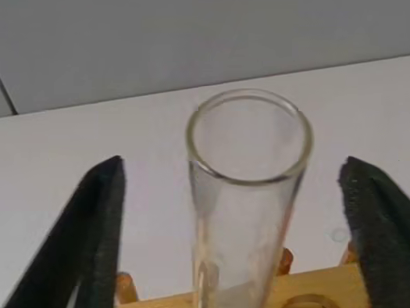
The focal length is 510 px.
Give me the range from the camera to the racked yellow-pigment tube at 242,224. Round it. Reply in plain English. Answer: Around 3 in.
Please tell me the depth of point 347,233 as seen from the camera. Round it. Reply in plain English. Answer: Looks like 11 in.
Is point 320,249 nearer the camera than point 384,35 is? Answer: yes
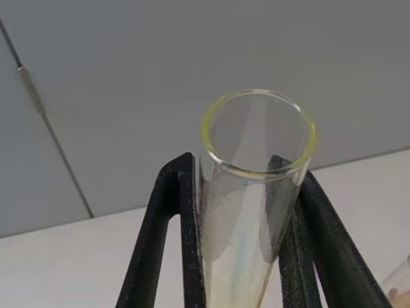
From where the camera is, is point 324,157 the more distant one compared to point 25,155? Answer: yes
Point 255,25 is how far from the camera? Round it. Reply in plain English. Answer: Looks like 15 in.
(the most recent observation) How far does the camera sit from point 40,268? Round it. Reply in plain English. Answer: Maybe 19 in.
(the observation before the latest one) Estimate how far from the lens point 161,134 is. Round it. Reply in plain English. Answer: It's 13 in away.
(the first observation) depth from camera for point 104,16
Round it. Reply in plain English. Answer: Estimated at 12 in.
